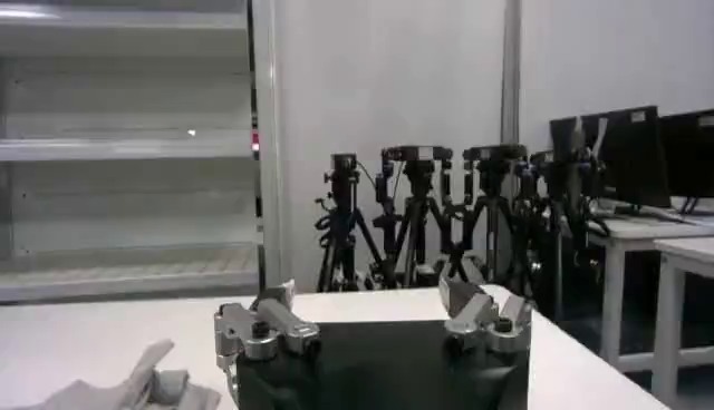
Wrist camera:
Operator: The point at (533, 191) or the point at (426, 309), farther from camera? Tell me briefly.
Robot: The point at (533, 191) is further away.
Operator: The point at (283, 143) or the point at (118, 166), farther from camera? Tell me briefly.
Robot: The point at (283, 143) is further away.
Operator: The point at (353, 255) or the point at (162, 199), farther from camera? Tell me briefly.
Robot: The point at (162, 199) is further away.
Operator: Depth of the point at (64, 166) from the viewer? Tell me briefly.
Robot: I'd estimate 4.3ft.
